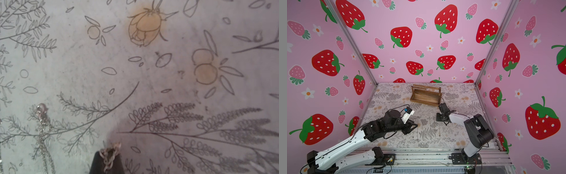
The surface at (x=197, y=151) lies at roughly 0.102 m from the camera.
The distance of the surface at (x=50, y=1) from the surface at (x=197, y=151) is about 0.117 m.
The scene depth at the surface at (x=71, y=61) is 0.099 m.
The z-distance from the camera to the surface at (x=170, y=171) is 0.105 m.
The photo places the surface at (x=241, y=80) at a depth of 0.096 m.
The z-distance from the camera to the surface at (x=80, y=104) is 0.102 m.
